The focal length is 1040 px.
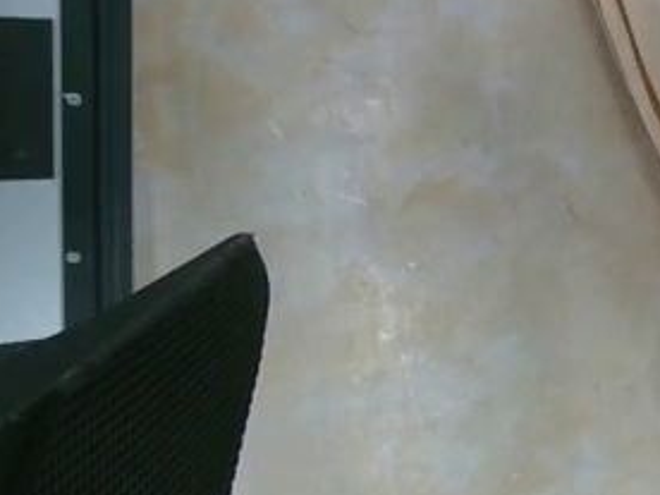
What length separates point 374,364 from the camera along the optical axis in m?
0.305

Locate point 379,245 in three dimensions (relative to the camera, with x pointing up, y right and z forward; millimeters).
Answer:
(1, 15, 300)

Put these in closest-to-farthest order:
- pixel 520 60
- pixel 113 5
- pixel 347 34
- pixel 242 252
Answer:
pixel 242 252 < pixel 113 5 < pixel 347 34 < pixel 520 60

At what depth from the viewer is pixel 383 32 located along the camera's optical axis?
0.289m

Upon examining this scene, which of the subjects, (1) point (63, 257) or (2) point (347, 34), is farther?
(2) point (347, 34)

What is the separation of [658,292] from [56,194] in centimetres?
19.5

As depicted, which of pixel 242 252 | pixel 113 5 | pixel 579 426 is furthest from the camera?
pixel 579 426

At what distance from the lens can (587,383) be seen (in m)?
0.334

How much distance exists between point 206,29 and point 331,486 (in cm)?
13.2

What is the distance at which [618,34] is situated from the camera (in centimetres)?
31.6

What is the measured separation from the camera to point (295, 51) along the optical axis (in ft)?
0.923

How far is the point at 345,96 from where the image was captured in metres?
0.289

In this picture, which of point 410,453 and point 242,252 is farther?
point 410,453

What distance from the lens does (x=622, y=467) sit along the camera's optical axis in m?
0.344

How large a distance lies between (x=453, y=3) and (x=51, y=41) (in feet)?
0.370

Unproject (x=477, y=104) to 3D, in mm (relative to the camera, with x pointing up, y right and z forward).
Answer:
(42, 43, 303)

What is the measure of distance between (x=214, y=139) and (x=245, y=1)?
3.7cm

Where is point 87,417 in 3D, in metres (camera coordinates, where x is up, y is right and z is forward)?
(-0.015, -0.021, 0.101)

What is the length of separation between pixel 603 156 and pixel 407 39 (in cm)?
7.8

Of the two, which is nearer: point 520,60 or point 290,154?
point 290,154

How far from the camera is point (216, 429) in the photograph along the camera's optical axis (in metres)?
0.135

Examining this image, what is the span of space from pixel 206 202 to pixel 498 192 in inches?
3.43

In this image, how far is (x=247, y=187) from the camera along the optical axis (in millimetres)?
283
